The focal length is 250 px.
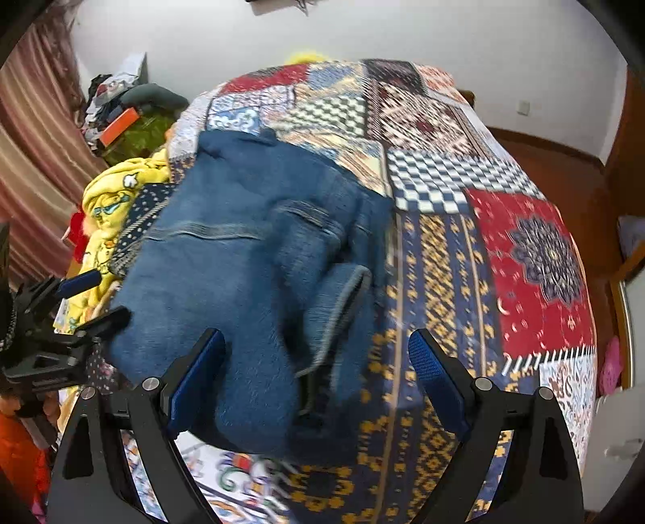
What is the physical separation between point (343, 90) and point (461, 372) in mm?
466

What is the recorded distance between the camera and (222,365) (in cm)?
10.7

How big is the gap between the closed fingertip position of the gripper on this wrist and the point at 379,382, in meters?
0.075

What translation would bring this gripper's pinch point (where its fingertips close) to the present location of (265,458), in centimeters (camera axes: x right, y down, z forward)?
(-3.5, 9.4, 0.0)

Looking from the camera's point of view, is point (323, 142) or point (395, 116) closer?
point (323, 142)

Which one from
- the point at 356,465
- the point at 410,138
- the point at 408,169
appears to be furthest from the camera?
the point at 410,138

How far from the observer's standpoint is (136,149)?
3.499ft

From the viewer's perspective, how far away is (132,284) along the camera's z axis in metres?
0.164

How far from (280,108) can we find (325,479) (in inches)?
23.63

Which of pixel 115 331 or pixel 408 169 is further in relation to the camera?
pixel 408 169

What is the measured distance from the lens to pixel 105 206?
1.303 feet

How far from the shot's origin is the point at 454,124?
355 millimetres

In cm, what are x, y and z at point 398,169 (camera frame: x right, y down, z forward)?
(10.8, -12.6, 29.2)

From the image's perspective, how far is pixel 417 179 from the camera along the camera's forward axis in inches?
10.83

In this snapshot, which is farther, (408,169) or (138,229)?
(138,229)

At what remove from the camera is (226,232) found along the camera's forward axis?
0.554 ft

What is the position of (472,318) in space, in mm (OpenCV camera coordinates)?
(127, 41, 168)

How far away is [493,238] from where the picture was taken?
19.7cm

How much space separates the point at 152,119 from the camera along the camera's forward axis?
1.109 metres

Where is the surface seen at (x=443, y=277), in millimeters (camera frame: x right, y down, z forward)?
(112, 10, 195)

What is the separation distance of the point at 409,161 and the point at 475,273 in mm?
192

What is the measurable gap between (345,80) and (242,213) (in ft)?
1.318

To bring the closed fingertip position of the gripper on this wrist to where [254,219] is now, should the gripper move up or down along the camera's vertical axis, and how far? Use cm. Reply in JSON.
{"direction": "up", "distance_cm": 7.0}

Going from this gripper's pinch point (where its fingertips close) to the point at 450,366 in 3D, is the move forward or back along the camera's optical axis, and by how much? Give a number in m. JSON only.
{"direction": "back", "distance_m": 0.054}

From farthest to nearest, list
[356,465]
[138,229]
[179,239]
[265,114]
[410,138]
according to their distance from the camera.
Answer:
[265,114]
[138,229]
[410,138]
[179,239]
[356,465]

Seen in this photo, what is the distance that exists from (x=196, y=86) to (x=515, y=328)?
5.804ft

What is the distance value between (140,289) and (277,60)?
137.6 centimetres
